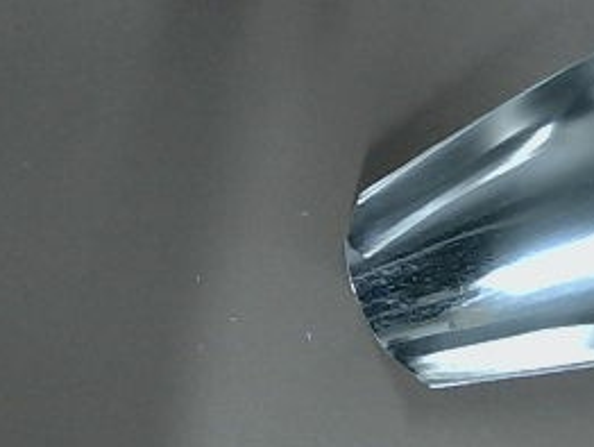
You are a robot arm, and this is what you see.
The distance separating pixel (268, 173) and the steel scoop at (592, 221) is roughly 0.11 m.
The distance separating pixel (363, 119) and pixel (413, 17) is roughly 0.04 m.
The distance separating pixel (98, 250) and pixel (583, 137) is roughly 0.17 m.
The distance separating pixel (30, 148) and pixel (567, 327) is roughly 0.19 m.
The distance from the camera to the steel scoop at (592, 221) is 0.35 m.
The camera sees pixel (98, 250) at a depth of 0.37 m.
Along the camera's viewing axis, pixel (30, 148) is 0.37 m out.
